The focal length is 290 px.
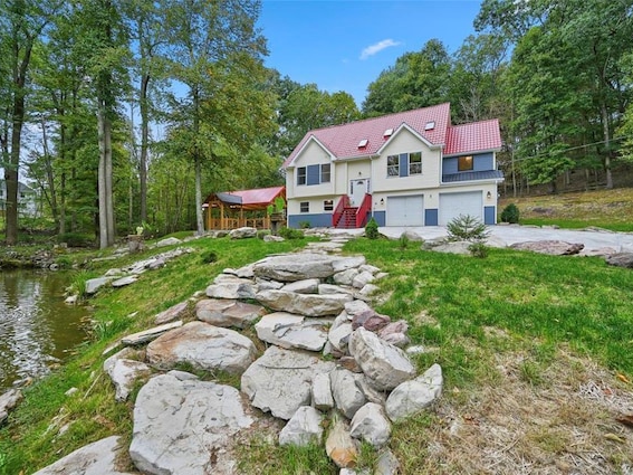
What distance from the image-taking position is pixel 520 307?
10.6 feet

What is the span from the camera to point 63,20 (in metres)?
13.0

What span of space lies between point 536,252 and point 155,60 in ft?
50.8

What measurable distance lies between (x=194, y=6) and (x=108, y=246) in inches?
479

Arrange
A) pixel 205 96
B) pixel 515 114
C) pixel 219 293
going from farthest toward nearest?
pixel 515 114, pixel 205 96, pixel 219 293

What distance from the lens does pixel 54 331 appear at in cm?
539

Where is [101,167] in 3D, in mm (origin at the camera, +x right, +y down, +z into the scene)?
(-9824, -3203, 13288)

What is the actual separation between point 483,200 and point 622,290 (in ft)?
41.5

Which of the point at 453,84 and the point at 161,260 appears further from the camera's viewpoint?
the point at 453,84

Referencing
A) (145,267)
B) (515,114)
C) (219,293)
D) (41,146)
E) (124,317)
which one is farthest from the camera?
(515,114)

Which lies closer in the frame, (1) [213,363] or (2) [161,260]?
(1) [213,363]

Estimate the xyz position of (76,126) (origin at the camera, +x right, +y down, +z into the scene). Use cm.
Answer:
(-1447, -666, 1758)

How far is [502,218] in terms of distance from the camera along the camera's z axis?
609 inches

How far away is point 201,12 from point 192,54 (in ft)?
6.27

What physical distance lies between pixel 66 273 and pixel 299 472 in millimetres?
12926

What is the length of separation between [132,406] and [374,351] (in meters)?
2.24

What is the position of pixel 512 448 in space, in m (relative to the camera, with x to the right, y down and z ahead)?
(1.23, 1.32, 1.81)

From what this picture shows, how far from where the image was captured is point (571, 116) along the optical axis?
2070 centimetres

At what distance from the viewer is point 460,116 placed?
2813cm

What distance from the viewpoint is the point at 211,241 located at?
10.3 m

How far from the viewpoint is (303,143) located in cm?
1951

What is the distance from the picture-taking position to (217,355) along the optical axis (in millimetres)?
3046

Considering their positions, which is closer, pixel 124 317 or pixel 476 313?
pixel 476 313
